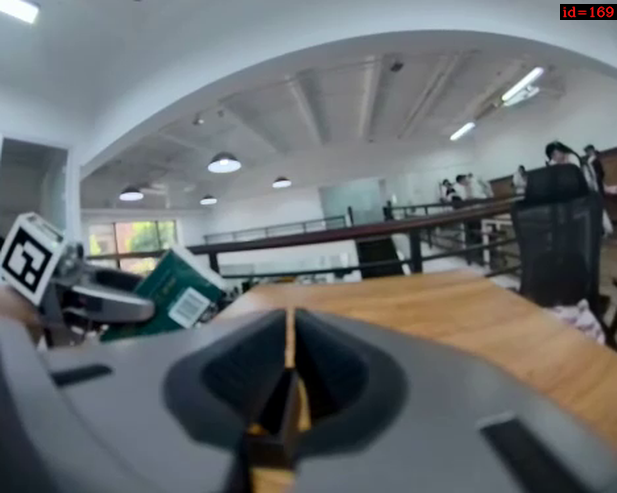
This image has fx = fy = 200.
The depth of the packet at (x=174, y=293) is 0.20 m.
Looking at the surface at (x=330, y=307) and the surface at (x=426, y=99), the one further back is the surface at (x=426, y=99).
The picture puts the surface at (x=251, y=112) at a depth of 3.73 m.
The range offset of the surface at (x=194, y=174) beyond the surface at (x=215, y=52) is 5.19 m.
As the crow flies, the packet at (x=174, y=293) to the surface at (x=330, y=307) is 0.57 m.
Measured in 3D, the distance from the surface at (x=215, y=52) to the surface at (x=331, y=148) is 5.86 m.
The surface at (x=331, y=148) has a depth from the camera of 6.32 m.
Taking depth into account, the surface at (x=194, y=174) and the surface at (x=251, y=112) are 3.82 m apart.
